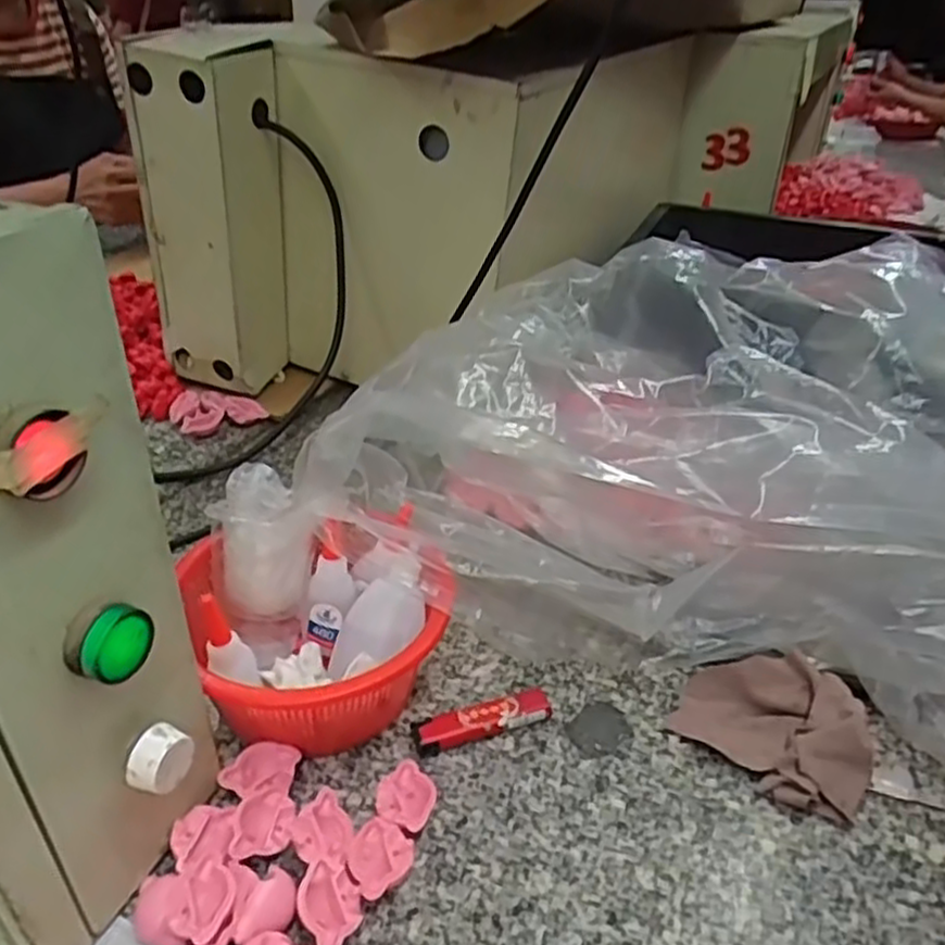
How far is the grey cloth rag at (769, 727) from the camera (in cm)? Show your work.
Edges: (690, 676), (869, 785)
True size ≈ 11.1 cm
Size in pixels = √((869 − 690)² + (785 − 676)²) = 210 px
Focal length ≈ 800 px
Distance from the camera = focal length × true size / size in pixels = 800 × 11.1 / 210 = 42.3 cm
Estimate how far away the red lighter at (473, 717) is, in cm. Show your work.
Edges: (414, 740), (549, 701)
True size ≈ 7.6 cm
Size in pixels = √((549 − 414)² + (740 − 701)²) = 141 px
Distance from the camera = focal length × true size / size in pixels = 800 × 7.6 / 141 = 43.1 cm
